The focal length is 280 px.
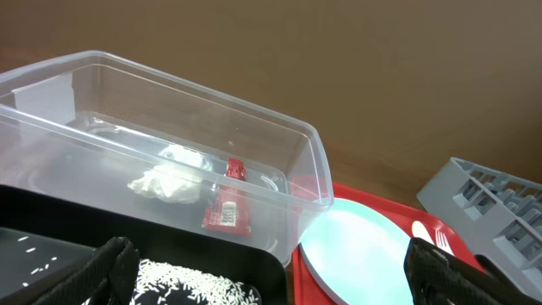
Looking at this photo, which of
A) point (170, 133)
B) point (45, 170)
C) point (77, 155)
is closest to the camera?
point (77, 155)

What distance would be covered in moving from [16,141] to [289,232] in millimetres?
249

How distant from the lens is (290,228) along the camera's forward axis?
0.27 m

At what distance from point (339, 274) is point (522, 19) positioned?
1.988 ft

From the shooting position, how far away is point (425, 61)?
56.6cm

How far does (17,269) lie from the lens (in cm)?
21.3

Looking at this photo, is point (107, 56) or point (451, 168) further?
point (451, 168)

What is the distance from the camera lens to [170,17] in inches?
20.03

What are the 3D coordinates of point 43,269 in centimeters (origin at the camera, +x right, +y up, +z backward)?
(-18.0, -9.2, -22.0)

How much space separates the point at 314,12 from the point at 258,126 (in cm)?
26.9

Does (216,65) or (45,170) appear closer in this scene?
(45,170)

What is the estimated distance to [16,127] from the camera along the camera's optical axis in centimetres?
21.2

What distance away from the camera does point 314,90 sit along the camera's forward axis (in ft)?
1.94

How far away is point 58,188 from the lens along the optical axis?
0.28 metres

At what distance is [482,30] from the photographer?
1.769ft

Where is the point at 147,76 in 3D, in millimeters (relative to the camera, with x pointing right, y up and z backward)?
(-162, 100, -368)

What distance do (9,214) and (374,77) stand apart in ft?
1.95

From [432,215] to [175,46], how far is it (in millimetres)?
564

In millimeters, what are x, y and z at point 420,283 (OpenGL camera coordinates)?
(46, -41, -85)

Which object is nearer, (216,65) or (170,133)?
(170,133)

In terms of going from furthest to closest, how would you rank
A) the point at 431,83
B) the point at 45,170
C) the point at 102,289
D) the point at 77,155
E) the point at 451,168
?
the point at 431,83 > the point at 451,168 > the point at 45,170 > the point at 77,155 > the point at 102,289

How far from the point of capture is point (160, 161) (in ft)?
0.73

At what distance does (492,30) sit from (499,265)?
441mm
